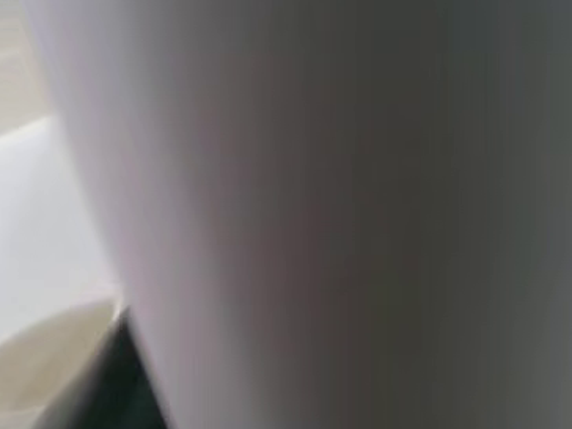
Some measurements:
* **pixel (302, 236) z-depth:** 2.0in
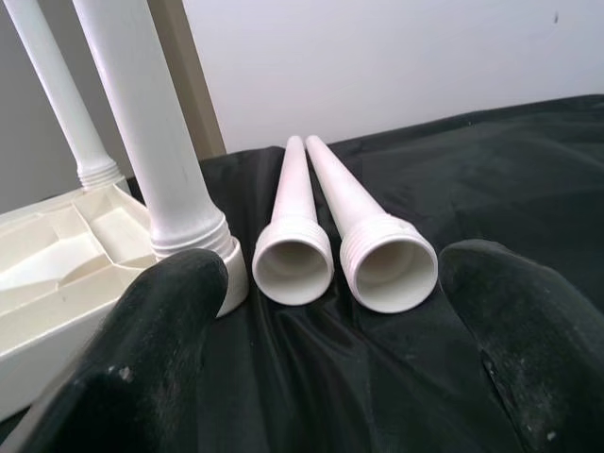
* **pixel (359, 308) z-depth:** 8.1in
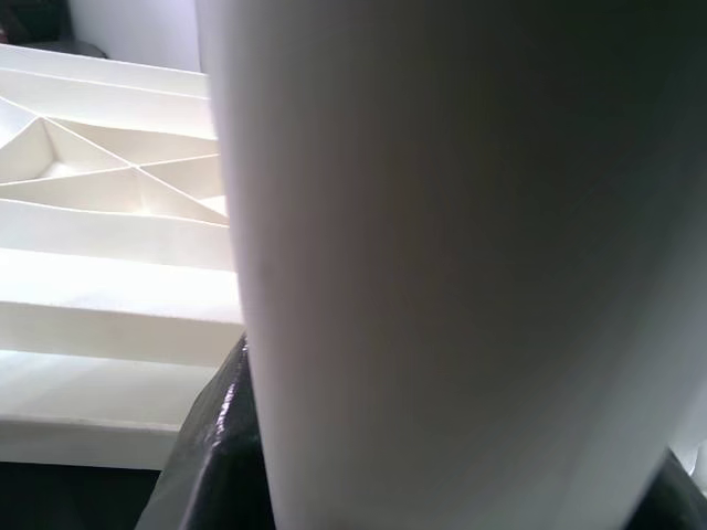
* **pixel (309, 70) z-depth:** 2.5in
